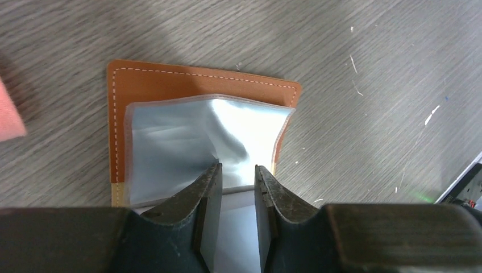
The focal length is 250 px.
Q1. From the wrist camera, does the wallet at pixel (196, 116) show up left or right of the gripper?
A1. Left, judging by the image.

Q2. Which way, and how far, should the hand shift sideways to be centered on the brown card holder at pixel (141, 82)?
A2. Maybe 4.5 centimetres to the left.

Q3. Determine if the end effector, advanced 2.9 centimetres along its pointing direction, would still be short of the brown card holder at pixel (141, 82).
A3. no

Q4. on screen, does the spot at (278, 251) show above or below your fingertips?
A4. In the shot, the spot at (278, 251) is below the fingertips.

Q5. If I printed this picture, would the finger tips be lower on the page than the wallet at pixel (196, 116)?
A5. Yes.

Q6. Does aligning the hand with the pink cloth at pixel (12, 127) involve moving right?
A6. no

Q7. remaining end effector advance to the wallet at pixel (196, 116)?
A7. The wallet at pixel (196, 116): 1.1 centimetres.

